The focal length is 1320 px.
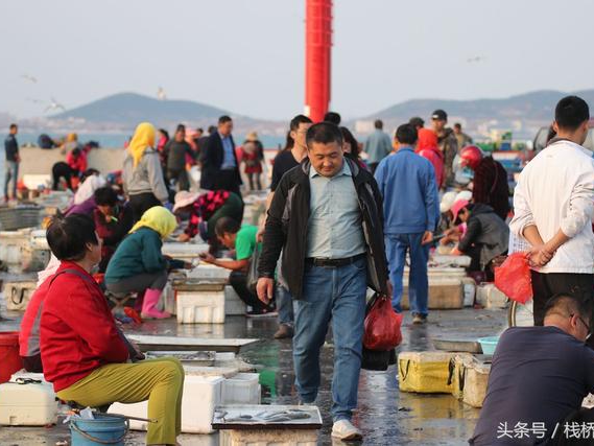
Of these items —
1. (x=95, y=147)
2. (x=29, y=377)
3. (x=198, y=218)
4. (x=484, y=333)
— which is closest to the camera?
(x=29, y=377)

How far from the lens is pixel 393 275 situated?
1252 cm

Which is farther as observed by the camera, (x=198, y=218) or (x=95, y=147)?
(x=95, y=147)

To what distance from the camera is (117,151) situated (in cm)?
3560

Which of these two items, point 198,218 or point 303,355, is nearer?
point 303,355

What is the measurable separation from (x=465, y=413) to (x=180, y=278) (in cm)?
536

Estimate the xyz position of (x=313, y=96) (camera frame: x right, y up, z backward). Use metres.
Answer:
(0.39, 2.95, -30.89)

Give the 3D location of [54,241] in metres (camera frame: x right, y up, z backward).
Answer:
(-1.28, -0.10, -6.98)

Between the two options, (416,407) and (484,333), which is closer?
(416,407)

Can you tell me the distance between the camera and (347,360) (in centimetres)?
790

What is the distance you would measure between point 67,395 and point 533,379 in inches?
102

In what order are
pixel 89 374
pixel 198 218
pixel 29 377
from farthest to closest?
pixel 198 218, pixel 29 377, pixel 89 374

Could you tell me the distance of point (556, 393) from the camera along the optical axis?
554 centimetres

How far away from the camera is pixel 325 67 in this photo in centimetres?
3067

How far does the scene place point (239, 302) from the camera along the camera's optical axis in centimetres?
1326

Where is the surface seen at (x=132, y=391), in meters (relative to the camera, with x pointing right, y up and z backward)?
(-0.86, -0.88, -6.91)

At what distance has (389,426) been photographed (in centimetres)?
826

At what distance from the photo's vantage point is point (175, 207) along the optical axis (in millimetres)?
19375

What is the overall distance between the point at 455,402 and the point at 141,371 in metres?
2.81

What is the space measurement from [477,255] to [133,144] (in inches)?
174

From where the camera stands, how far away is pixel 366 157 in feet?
80.4

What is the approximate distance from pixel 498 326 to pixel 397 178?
1.71m

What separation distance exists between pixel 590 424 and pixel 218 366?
472 centimetres
